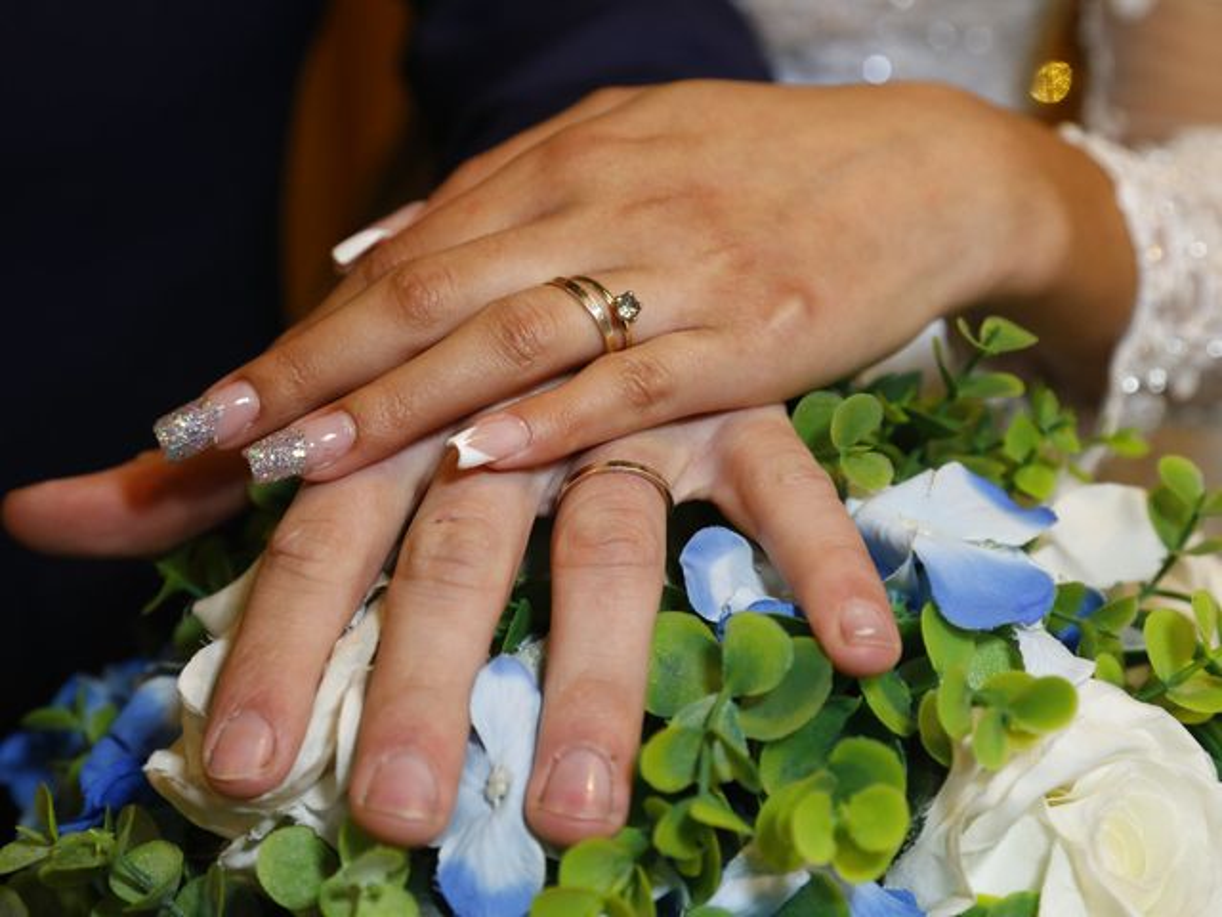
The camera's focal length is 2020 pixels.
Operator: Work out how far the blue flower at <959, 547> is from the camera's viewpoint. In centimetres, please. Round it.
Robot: 35 cm.
